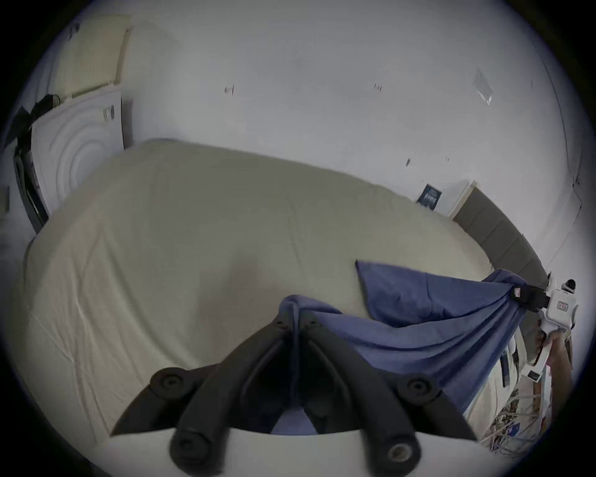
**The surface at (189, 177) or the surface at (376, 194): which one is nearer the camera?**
the surface at (189, 177)

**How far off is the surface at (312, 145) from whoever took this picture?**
76.5 cm

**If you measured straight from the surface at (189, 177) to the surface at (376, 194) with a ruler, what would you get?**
74.5 cm

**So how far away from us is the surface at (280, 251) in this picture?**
33.7 cm

